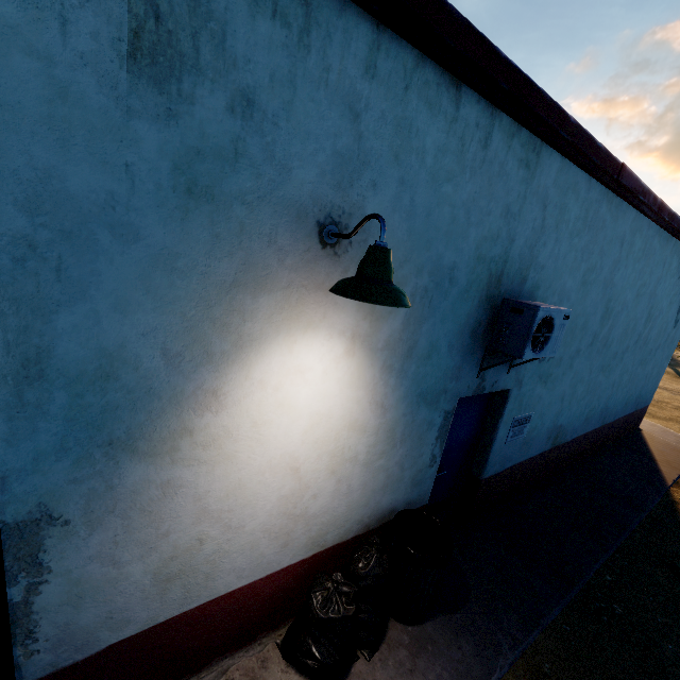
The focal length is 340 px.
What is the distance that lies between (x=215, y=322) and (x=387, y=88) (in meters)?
1.77

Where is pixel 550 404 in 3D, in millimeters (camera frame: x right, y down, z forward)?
(3344, 1019, 5391)

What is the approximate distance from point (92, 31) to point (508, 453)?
5835mm

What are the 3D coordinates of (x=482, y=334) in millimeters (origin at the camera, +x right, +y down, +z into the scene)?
(1516, -62, 3607)

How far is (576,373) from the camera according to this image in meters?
5.61

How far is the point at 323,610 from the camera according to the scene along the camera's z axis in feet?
9.50

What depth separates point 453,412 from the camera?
3773mm

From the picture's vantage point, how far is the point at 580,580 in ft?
14.4

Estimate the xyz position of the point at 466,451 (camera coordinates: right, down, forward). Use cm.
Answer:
(173, 151, 463)

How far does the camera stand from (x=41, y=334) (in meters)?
1.53

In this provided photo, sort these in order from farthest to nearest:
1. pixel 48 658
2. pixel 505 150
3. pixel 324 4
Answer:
1. pixel 505 150
2. pixel 48 658
3. pixel 324 4

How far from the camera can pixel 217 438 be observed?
220 centimetres

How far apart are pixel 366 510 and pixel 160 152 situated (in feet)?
11.0

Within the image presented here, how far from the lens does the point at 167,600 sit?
7.82 ft

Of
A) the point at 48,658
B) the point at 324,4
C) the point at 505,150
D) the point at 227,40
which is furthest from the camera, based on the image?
the point at 505,150

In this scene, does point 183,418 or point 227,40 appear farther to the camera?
point 183,418

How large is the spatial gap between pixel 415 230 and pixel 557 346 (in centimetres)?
235

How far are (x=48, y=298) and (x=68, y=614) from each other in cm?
191

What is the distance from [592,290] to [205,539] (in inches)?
221

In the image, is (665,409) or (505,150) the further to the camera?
(665,409)

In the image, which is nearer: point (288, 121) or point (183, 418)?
point (288, 121)

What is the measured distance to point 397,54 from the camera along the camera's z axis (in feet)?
6.79

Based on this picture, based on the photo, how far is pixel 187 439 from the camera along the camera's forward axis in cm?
209
